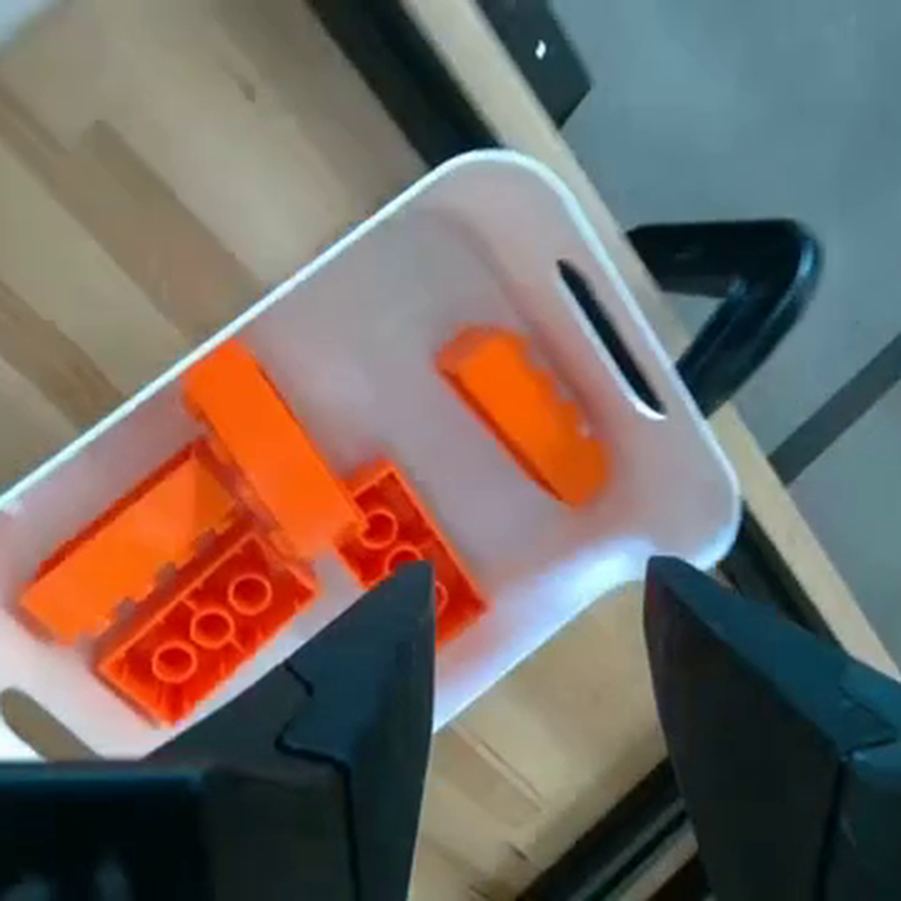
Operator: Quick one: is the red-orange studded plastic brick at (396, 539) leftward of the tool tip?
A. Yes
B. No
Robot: A
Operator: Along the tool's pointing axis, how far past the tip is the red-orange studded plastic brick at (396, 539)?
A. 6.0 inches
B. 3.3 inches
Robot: A
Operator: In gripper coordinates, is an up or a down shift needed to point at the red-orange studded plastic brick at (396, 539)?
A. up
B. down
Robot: B
